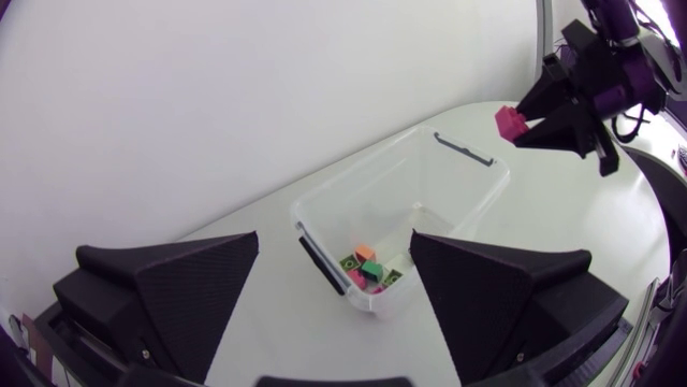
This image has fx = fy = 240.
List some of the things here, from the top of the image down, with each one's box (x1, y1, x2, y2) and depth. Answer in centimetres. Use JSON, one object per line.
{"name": "clear plastic container", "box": [291, 126, 509, 317], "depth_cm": 45.5}
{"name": "orange block", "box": [354, 244, 376, 263], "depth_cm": 40.8}
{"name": "green block", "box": [339, 255, 360, 272], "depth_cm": 41.1}
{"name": "green block", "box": [361, 260, 383, 283], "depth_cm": 37.8}

